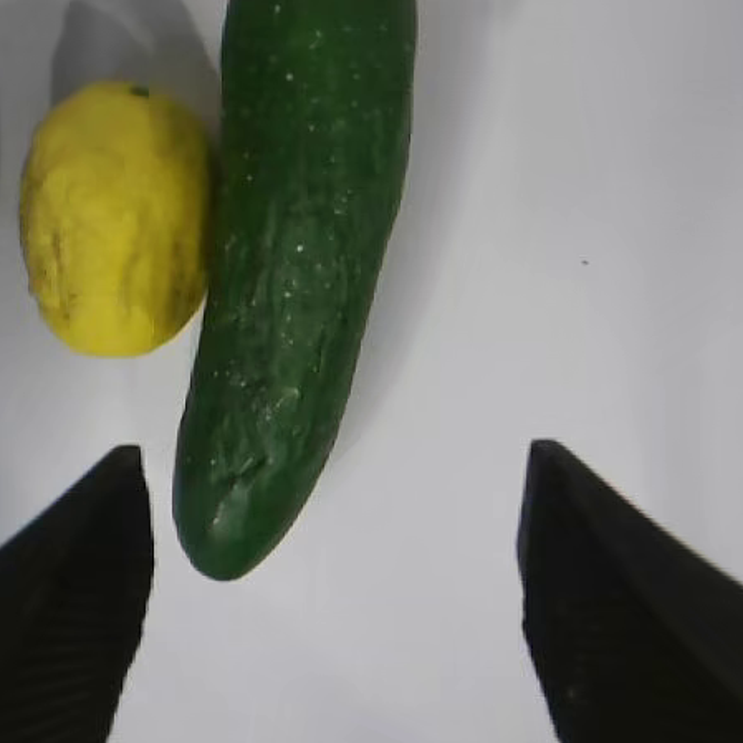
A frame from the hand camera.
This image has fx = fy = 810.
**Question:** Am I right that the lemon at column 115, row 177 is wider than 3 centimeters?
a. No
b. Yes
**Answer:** b

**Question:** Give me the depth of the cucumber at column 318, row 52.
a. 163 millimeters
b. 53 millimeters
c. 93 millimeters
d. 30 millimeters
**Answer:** a

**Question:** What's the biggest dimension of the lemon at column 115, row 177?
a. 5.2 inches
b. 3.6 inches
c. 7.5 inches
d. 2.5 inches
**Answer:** d

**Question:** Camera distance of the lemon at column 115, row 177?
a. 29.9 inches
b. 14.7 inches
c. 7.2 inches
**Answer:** c

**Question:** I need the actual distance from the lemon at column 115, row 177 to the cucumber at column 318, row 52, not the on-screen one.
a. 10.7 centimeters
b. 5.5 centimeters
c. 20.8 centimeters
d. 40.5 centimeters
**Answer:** b

